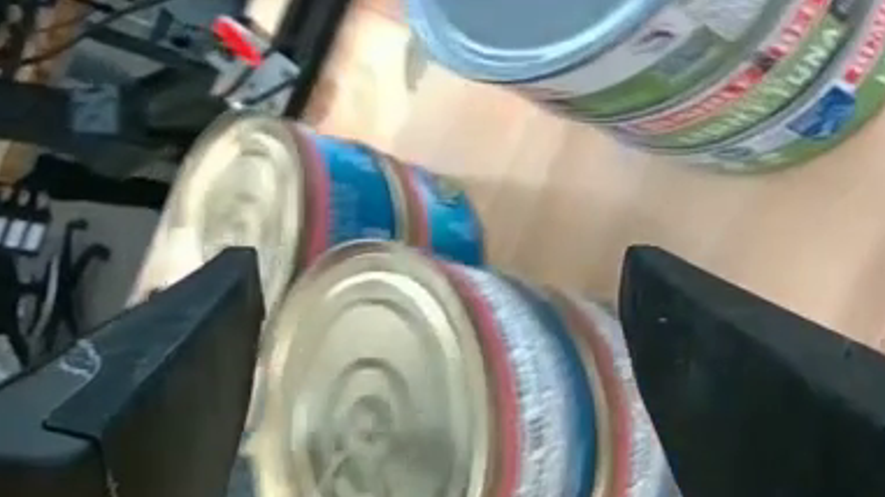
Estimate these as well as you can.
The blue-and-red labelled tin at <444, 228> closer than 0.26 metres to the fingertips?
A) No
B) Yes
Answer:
B) Yes
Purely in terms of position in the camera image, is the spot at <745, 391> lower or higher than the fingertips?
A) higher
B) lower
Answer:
B) lower
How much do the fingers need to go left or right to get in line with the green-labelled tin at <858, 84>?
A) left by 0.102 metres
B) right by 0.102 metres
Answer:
B) right by 0.102 metres
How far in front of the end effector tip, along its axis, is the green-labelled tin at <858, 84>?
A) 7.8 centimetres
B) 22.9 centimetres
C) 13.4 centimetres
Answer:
A) 7.8 centimetres
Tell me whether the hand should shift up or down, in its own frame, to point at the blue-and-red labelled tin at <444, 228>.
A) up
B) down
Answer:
B) down
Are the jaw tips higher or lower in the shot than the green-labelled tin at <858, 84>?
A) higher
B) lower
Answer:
B) lower
